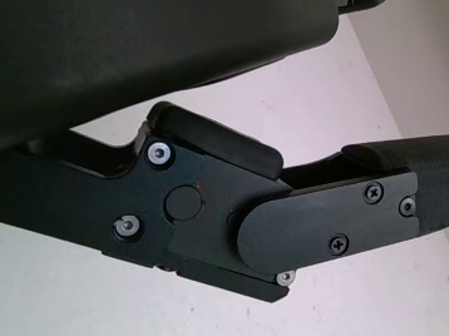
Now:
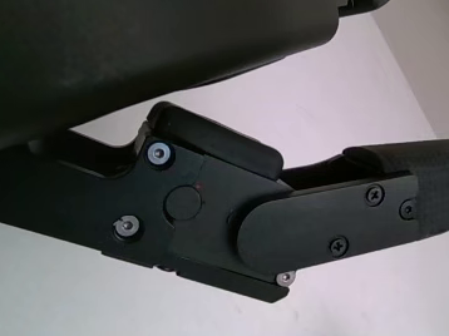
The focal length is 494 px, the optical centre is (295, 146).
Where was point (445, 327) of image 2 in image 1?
[391, 316]
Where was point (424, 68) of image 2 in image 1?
[390, 58]
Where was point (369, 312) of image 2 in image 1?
[318, 305]
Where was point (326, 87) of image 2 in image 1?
[291, 80]
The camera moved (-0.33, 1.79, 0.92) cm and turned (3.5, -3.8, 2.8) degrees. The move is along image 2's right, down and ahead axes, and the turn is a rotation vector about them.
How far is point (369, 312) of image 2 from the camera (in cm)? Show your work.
Same point in image 1: (318, 305)
Lens distortion: small
Corrected for the turn = (318, 305) rotated by (-3.5, 3.8, -2.8) degrees = (361, 338)
Parallax in y = 338 - 312 = 26 px
Pixels from centre = 338 - 146 = 192 px
Depth = (focal length * move down - pixels from centre * move ahead) / parallax = (494 * 1.79 - 192 * 0.92) / 26 = (884.26 - 176.64) / 26 = 707.62 / 26 = 27.2 cm
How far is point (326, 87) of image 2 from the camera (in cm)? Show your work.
Same point in image 1: (291, 80)
Lens distortion: small
Corrected for the turn = (291, 80) rotated by (-3.5, 3.8, -2.8) degrees = (321, 110)
Parallax in y = 110 - 87 = 23 px
Pixels from centre = 110 - 146 = -36 px
Depth = (focal length * move down - pixels from centre * move ahead) / parallax = (494 * 1.79 - (-36) * 0.92) / 23 = (884.26 - (-33.12)) / 23 = 917.38 / 23 = 39.9 cm
